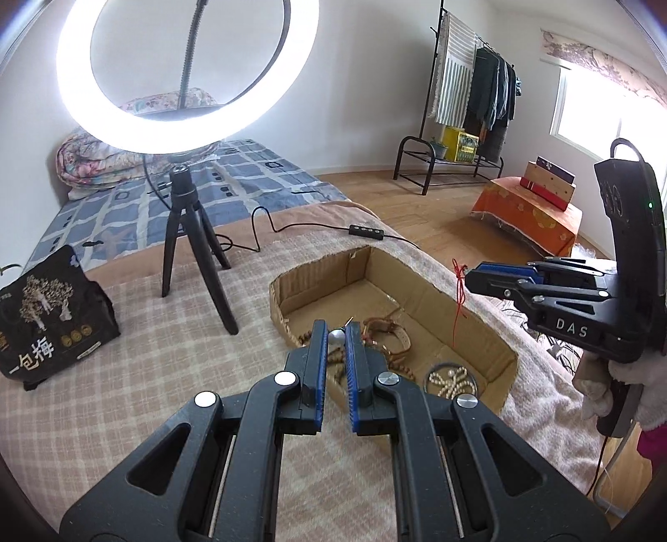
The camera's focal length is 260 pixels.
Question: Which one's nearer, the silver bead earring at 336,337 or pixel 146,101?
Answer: The silver bead earring at 336,337

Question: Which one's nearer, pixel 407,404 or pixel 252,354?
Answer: Pixel 407,404

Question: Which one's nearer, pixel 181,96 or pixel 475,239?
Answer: Pixel 181,96

